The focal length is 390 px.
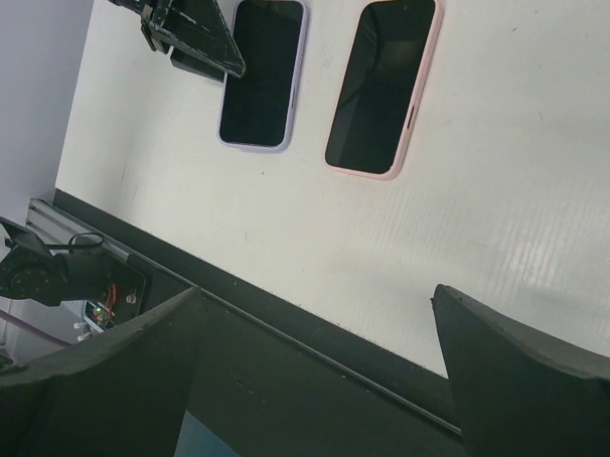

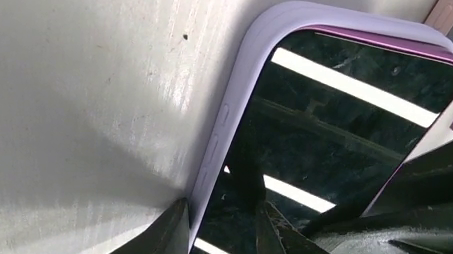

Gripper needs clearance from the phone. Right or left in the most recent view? left
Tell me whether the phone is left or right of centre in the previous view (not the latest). right
